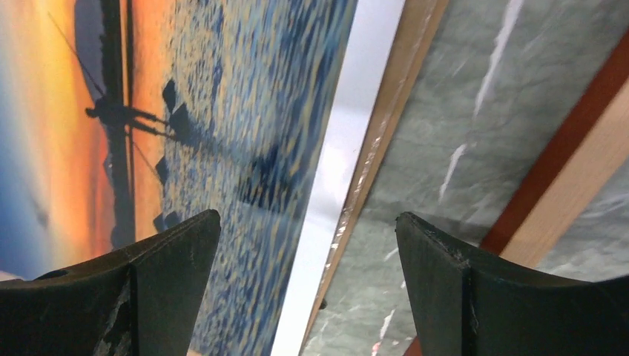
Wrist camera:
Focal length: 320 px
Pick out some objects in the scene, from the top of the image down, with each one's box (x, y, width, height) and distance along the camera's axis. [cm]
1. canvas painting: [0, 0, 356, 355], 16.2 cm
2. brown wooden frame: [302, 0, 146, 349], 11.5 cm
3. brown wooden frame: [480, 31, 149, 237], 10.6 cm

